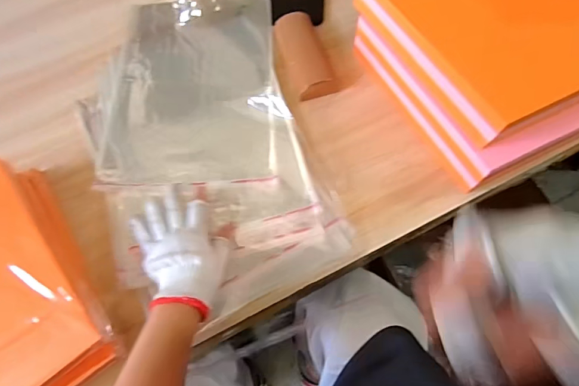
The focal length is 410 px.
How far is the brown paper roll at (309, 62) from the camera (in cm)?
64.9
